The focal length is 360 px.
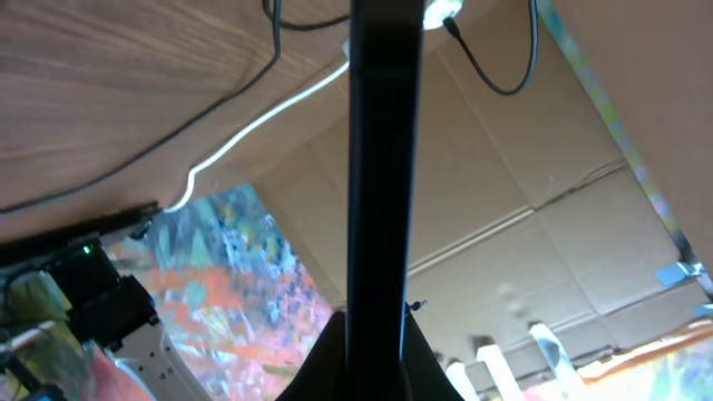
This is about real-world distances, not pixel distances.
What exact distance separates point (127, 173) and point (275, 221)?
61.3 cm

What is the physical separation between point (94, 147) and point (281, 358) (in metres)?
0.987

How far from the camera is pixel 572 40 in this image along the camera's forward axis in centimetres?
72.7

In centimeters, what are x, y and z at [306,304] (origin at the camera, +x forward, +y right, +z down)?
(107.6, -15.0, 30.7)

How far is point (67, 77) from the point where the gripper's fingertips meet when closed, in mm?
254

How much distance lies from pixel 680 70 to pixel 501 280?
0.576 metres

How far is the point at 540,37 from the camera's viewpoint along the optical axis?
0.782 meters

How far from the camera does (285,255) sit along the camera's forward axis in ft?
3.462

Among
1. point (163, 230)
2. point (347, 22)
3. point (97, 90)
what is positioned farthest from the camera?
point (163, 230)

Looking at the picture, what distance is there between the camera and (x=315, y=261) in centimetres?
102.2

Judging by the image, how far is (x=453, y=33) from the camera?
40.9cm

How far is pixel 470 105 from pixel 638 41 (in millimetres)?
354

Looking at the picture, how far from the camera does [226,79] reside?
0.360 m

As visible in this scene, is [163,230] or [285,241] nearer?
[285,241]

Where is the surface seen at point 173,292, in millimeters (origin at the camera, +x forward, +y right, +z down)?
(1199, -614, 304)

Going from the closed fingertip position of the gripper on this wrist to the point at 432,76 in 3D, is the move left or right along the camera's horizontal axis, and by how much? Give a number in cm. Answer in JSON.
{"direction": "right", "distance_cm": 17.8}

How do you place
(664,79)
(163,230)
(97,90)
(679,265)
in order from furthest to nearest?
1. (163,230)
2. (679,265)
3. (664,79)
4. (97,90)

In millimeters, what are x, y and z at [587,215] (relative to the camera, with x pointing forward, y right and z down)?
(834, 534, 33)

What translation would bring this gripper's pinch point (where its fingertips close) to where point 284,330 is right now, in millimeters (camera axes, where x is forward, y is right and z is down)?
(1022, -225, 365)

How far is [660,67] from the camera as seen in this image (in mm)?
512

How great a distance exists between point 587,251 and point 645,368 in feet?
1.069

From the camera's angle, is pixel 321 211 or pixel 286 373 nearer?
pixel 321 211

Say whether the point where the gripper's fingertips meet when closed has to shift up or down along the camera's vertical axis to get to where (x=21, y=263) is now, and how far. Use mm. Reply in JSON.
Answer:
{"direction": "down", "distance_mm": 37}

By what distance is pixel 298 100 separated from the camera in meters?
0.564

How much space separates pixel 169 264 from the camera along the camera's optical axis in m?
1.177

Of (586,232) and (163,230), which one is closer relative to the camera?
(586,232)

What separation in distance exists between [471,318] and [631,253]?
401 millimetres
